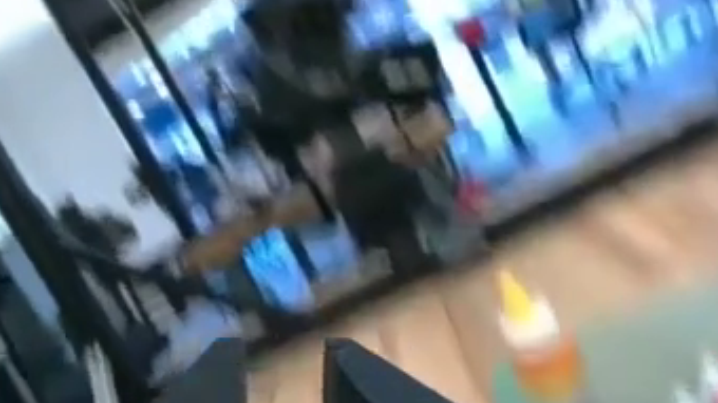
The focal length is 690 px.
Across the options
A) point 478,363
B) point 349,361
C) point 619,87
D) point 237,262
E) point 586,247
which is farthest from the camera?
point 619,87

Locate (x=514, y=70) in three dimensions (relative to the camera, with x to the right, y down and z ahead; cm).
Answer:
(67.3, -57.9, 332.6)

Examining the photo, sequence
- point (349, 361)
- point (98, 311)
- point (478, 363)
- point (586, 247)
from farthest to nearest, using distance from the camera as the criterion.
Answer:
point (98, 311), point (586, 247), point (478, 363), point (349, 361)

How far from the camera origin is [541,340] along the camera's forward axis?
0.357m

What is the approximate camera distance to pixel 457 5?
325.7 centimetres

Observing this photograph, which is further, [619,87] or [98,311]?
[619,87]

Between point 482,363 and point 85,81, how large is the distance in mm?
2855

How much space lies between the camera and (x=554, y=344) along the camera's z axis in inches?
13.99

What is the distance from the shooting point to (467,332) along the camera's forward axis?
2.019 feet

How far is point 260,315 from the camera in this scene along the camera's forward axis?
783 mm

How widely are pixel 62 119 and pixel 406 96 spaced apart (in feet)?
9.167

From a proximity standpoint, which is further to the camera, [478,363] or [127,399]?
[127,399]

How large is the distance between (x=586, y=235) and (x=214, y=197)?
1710mm

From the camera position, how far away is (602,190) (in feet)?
2.588

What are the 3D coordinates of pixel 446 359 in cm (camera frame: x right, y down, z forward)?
(7.1, 13.2, 58.6)

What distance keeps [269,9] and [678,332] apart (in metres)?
0.398

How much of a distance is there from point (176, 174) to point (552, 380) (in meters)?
2.184

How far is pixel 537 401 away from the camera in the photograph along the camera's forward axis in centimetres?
37.7

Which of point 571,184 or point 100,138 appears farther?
point 100,138

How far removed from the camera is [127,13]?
2966 mm

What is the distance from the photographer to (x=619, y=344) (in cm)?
39.8

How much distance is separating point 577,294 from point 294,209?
4.061 ft

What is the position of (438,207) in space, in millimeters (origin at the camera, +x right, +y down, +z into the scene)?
(84, 8, 800)
